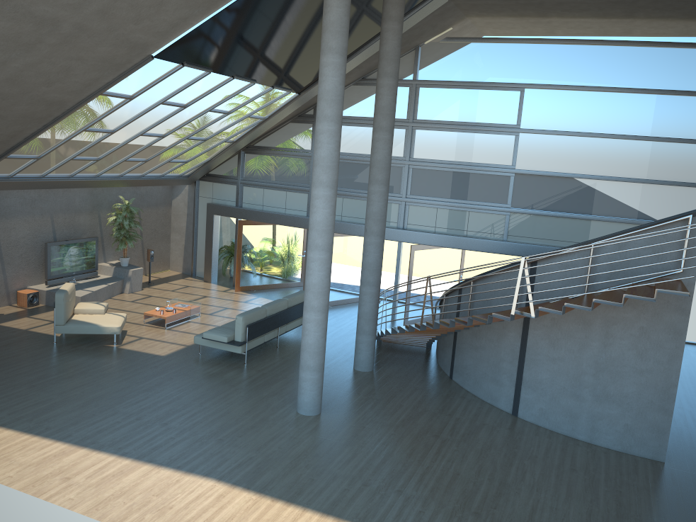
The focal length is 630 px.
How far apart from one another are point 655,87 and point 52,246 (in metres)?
13.8

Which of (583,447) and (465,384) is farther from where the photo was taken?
(465,384)

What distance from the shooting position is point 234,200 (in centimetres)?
1757

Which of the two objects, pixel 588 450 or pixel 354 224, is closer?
pixel 588 450

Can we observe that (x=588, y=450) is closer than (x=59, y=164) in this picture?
Yes

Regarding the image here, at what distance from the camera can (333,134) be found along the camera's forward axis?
8.87 m

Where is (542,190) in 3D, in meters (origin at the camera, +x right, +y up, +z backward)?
(4.33, 1.58, -14.04)

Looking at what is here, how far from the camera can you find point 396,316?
51.3 ft

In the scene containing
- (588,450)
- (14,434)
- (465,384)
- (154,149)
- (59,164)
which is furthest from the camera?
(154,149)

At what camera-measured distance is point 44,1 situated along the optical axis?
7423 millimetres

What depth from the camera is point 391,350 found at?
1306 centimetres

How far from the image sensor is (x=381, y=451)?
860 cm

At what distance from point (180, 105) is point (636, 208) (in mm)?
9790

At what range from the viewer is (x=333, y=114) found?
881cm

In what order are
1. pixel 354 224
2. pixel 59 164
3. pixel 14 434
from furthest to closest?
1. pixel 354 224
2. pixel 59 164
3. pixel 14 434

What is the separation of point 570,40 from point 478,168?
3.28 meters

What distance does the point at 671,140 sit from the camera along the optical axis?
13207 mm

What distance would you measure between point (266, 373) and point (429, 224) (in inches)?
230

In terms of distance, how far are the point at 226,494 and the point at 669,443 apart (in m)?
6.73

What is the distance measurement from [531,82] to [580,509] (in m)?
9.40

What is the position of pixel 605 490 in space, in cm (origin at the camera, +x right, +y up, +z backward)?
(328, -292, -803)

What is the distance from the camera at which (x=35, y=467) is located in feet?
24.6

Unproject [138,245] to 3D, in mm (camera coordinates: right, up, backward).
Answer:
(-5989, 445, -17894)
